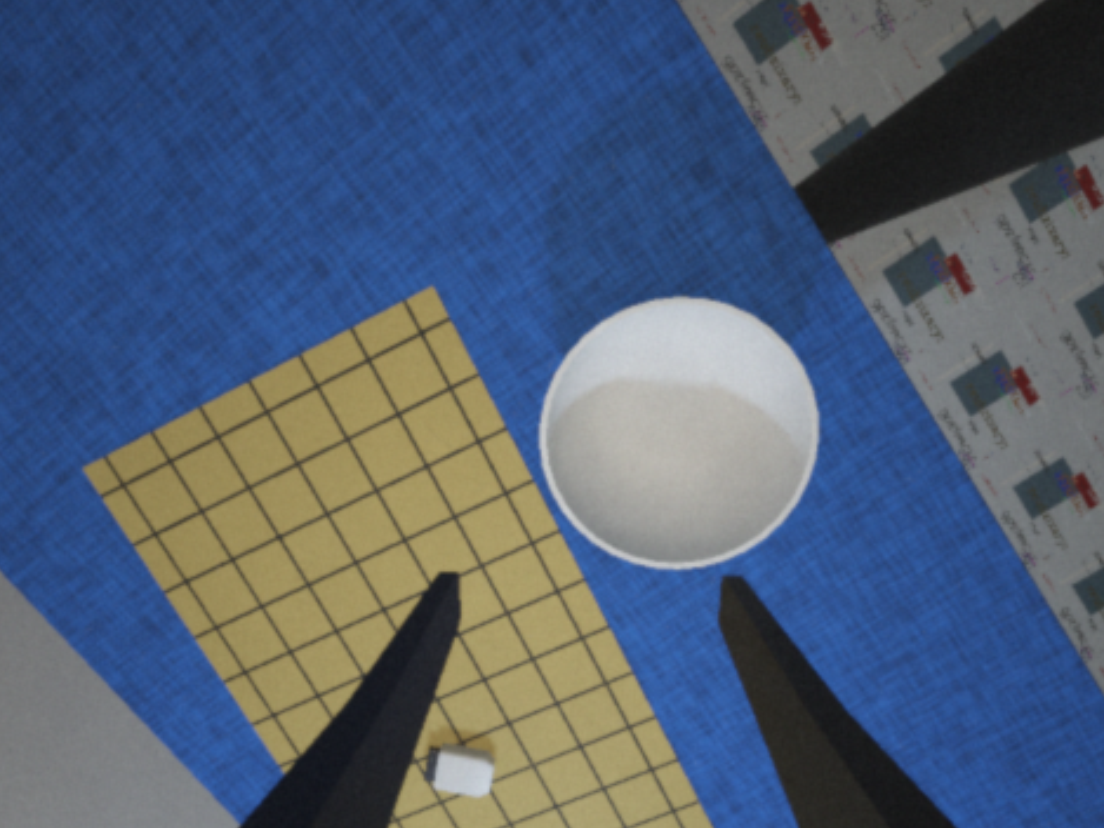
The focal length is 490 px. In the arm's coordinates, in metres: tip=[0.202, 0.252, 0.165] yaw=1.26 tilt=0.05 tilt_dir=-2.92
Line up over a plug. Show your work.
Plug: at (460, 770)
Going straight down, the gripper lands at: (591, 476)
Gap right in the picture ~ -0.082 m
Gap up in the picture ~ -0.203 m
Picture right, in the arm's axes = (cos(yaw), sin(yaw)) = (cos(1.26), sin(1.26)) = (0.306, 0.952)
Picture up, in the arm's axes = (-sin(yaw), cos(yaw)) = (-0.952, 0.306)
Move = gap right * picture right + gap up * picture up = -0.082 * (0.306, 0.952) + (-0.203) * (-0.952, 0.306) = (0.168, -0.140) m
New position = tip + move = (0.202, 0.252) + (0.168, -0.140) = (0.370, 0.112) m
Length of the move = sqrt(0.168**2 + (-0.140)**2) = 0.219 m
Lined up before moving (within 0.02 m)? 0.219 >= 0.02, so no
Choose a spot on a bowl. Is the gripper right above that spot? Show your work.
Bowl: at (679, 433)
Going straight down, the gripper lands at: (591, 476)
Gap right in the picture ~ 0.051 m
Gap up in the picture ~ 0.023 m
Picture right, in the arm's axes = (cos(yaw), sin(yaw)) = (cos(1.26), sin(1.26)) = (0.306, 0.952)
Picture up, in the arm's axes = (-sin(yaw), cos(yaw)) = (-0.952, 0.306)
Move = gap right * picture right + gap up * picture up = 0.051 * (0.306, 0.952) + 0.023 * (-0.952, 0.306) = (-0.006, 0.056) m
New position = tip + move = (0.202, 0.252) + (-0.006, 0.056) = (0.196, 0.308) m
Length of the move = sqrt((-0.006)**2 + 0.056**2) = 0.056 m
Lined up (within 0.02 m)? 0.056 >= 0.02, so no
